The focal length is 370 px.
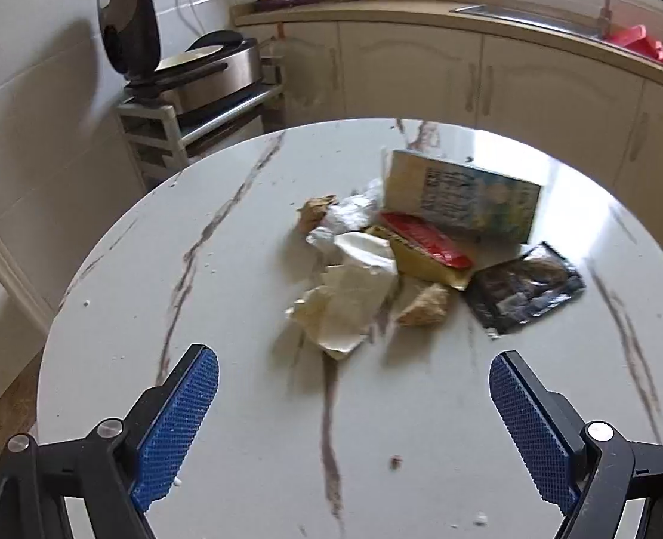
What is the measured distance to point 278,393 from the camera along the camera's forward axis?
23.5 cm

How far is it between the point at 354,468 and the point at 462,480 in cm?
6.2

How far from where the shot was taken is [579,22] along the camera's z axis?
960 mm

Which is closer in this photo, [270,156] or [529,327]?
[529,327]

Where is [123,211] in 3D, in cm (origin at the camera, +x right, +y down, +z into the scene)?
(-66.3, -17.6, 107.3)

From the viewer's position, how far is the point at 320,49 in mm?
1048

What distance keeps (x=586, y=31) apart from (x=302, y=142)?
109.6 centimetres

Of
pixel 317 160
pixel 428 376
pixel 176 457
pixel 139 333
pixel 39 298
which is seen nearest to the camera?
pixel 176 457

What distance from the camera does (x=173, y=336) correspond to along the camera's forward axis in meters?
0.273

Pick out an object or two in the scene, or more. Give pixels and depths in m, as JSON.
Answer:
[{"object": "small brown crust", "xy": [425, 303], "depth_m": 0.254}, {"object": "crumpled white paper", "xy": [345, 306], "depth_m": 0.264}, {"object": "round marble desk", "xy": [243, 431], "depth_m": 0.217}, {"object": "black packet", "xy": [527, 285], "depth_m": 0.270}, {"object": "carton", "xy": [461, 196], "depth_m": 0.303}]

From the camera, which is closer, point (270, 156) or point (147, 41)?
point (270, 156)

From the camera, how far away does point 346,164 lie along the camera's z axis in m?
0.429

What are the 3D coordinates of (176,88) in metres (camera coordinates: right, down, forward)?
(-0.387, -0.439, 0.808)

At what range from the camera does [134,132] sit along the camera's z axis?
3.008 feet

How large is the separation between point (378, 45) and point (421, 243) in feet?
2.965

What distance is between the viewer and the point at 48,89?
2.335ft

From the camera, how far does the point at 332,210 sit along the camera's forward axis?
310mm

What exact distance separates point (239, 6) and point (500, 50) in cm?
90.9
